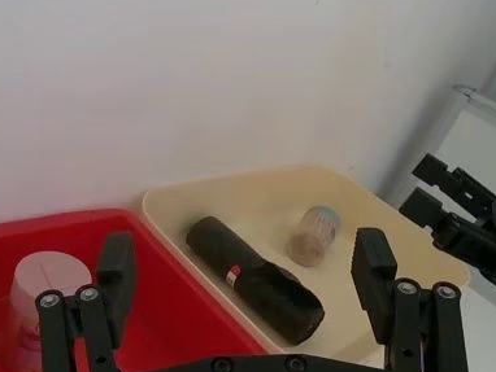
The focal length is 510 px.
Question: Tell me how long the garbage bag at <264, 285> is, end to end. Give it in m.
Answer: About 0.175 m.

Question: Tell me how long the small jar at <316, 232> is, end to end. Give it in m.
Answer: About 0.090 m.

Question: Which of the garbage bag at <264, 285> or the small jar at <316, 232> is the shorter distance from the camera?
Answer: The garbage bag is in front.

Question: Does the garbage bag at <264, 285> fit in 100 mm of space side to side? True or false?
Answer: True.

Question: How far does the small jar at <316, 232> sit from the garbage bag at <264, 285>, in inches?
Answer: About 5.7 in apart.

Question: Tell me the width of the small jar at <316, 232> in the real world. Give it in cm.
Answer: Roughly 4.9 cm.

